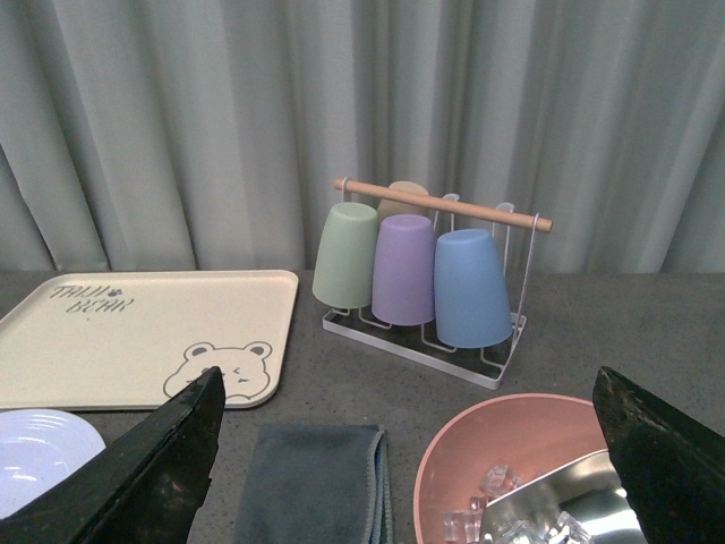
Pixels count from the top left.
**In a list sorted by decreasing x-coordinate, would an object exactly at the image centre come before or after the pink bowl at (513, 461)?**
After

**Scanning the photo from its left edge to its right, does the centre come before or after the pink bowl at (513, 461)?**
Before

